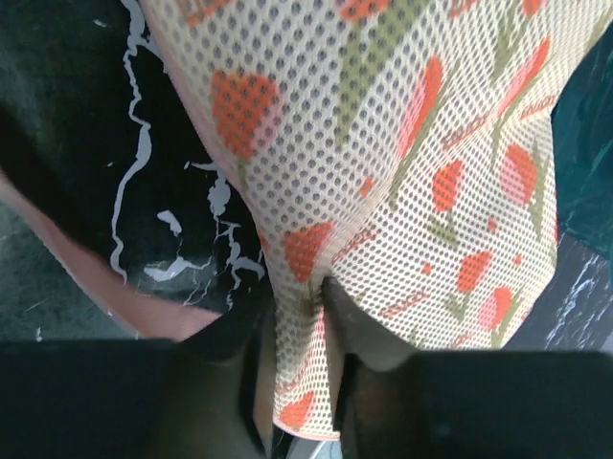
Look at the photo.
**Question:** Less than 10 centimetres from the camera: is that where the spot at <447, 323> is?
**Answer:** No.

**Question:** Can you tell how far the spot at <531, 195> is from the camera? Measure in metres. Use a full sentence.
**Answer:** Looking through the camera, the spot at <531, 195> is about 0.174 metres away.

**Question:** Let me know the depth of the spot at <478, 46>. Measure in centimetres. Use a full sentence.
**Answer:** The camera is separated from the spot at <478, 46> by 11.3 centimetres.

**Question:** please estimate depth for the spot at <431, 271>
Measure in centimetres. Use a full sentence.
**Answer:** The range from the camera to the spot at <431, 271> is 15.9 centimetres.

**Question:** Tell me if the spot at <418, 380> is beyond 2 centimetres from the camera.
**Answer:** Yes.

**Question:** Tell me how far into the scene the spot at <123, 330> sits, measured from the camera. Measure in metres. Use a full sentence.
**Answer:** From where the picture was taken, the spot at <123, 330> is about 0.145 metres away.

